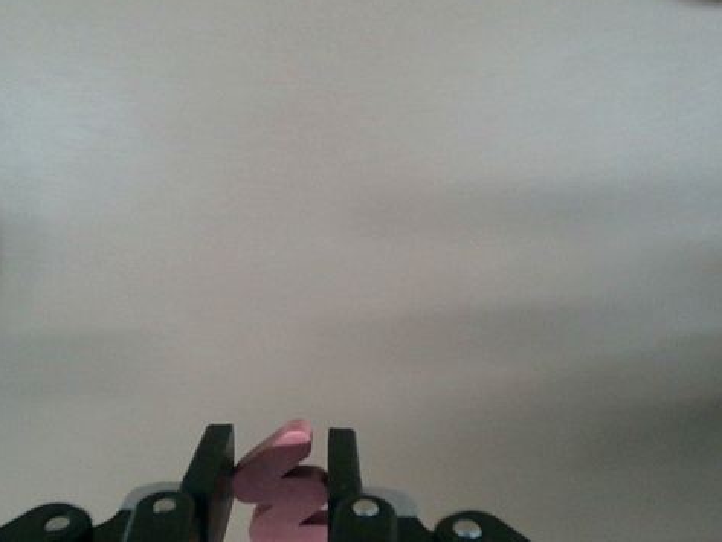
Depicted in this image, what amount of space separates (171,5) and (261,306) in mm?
186

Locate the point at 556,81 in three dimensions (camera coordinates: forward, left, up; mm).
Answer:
(363, -118, 115)

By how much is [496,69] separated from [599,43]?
64mm

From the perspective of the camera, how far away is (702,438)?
418 millimetres

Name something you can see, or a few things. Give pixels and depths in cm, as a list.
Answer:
- small red letter [278, 486]: 15.6 cm

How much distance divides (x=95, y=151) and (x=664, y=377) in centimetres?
39.1

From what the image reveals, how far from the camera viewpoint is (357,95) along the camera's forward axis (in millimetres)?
351

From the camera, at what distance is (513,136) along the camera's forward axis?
1.202 feet

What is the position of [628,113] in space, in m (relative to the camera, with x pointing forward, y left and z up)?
(0.372, -0.163, 0.097)

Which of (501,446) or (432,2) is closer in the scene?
(432,2)

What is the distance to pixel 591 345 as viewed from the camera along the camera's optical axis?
15.62 inches

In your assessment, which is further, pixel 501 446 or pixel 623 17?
pixel 501 446

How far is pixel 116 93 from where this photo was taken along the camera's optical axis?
0.336 metres

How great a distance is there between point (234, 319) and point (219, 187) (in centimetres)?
8.3

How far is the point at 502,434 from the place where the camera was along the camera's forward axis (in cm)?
40.1

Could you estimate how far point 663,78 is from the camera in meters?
0.371

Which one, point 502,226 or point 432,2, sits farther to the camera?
point 502,226

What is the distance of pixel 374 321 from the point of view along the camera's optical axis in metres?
0.377
